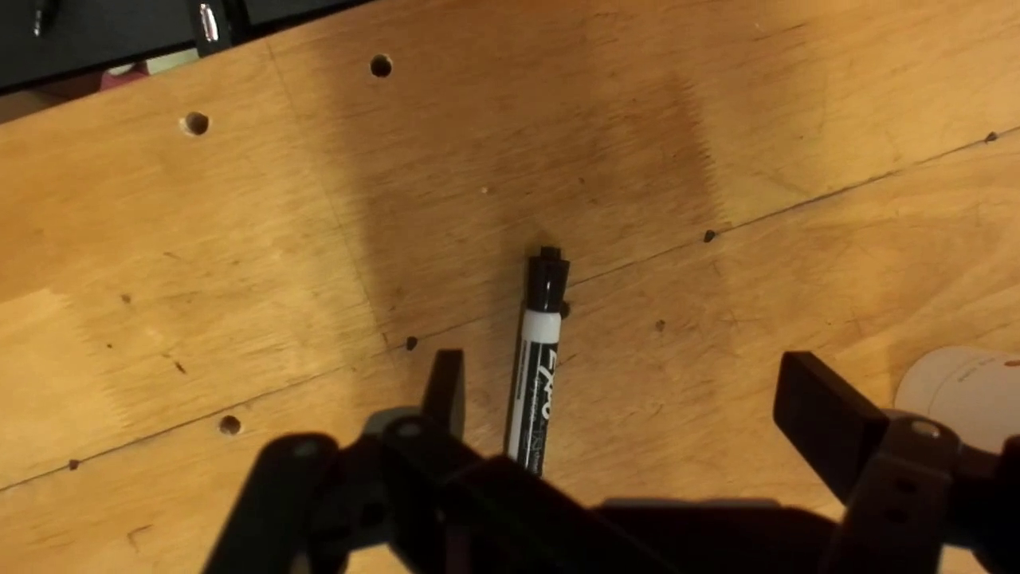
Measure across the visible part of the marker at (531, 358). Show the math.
True span ≈ 1.8 cm
Edge pixels: (516, 357), (556, 362)
Span in the image = sqrt((556 - 516)^2 + (362 - 357)^2) = 40 px
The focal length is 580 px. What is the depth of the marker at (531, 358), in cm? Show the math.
Distance = focal length * true span / span in the image = 580 * 1.8 / 40 = 26.1 cm
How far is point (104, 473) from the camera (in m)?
0.263
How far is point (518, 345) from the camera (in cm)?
27.1
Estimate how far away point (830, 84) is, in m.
0.268
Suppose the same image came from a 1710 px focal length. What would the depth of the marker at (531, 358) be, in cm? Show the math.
Distance = focal length * true span / span in the image = 1710 * 1.8 / 40 = 77.0 cm
